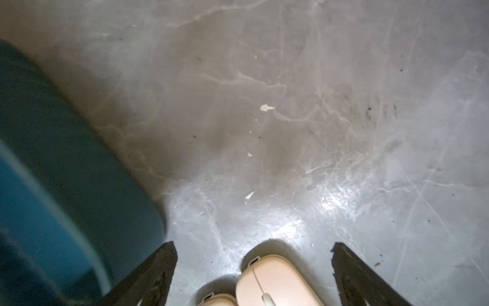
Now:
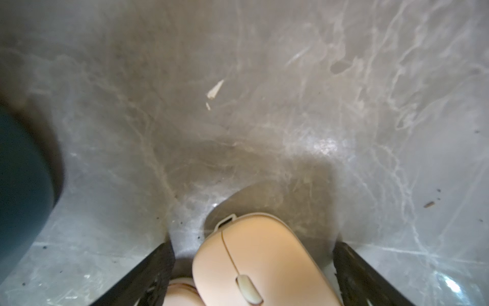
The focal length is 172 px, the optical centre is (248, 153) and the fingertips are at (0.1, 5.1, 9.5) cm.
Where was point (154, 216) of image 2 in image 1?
[210, 260]
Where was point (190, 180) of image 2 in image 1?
[232, 241]
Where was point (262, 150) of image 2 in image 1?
[273, 226]
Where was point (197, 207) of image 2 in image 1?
[235, 257]
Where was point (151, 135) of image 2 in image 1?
[215, 215]
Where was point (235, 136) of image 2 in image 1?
[258, 218]
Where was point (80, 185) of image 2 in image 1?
[173, 239]
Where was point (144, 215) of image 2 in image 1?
[204, 260]
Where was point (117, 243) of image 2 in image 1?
[185, 277]
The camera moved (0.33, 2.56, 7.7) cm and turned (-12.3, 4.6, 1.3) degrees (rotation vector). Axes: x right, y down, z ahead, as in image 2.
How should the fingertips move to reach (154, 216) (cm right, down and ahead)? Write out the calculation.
Match in image 1: (210, 260)
Lens distortion: small
Without the rotation = (210, 260) rotated by (12.3, -4.6, -1.3) degrees = (202, 217)
Disparity in x = 202 − 154 = 48 px
Pixels from centre = 202 − 248 = -46 px
Depth = (focal length × move right − pixels from centre × move ahead) / disparity = (172 × 0.33 − (-46) × 7.7) / 48 = (56.76 − (-354.2)) / 48 = 410.96 / 48 = 8.6 cm
Right of the camera ≈ -4.7 cm
Down from the camera ≈ 2.9 cm
From the fingertips = (right, down, depth) − fingertips = (-4.7, 2.9, 8.6) − (0.1, 5.1, 9.5) = (-4.8, -2.2, -0.9) cm
If I closed now, would that point be between the fingertips? no
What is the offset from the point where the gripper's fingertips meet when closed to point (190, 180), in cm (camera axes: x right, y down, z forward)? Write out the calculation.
Match in image 1: (232, 241)
Lens distortion: small
Without the rotation = (232, 241) rotated by (12.3, -4.6, -1.3) degrees = (221, 199)
Disparity in x = 221 − 190 = 31 px
Pixels from centre = 221 − 248 = -27 px
Depth = (focal length × move right − pixels from centre × move ahead) / disparity = (172 × 0.33 − (-27) × 7.7) / 31 = (56.76 − (-207.9)) / 31 = 264.66 / 31 = 8.5 cm
Right of the camera = (x − centre x) × depth / focal length = (190 − 248) × 8.5 / 172 = -2.9 cm
Down from the camera = (y − centre y) × depth / focal length = (180 − 153) × 8.5 / 172 = 1.3 cm
From the fingertips = (right, down, depth) − fingertips = (-2.9, 1.3, 8.5) − (0.1, 5.1, 9.5) = (-3.0, -3.8, -1.0) cm
If I closed now, would that point be between the fingertips? no
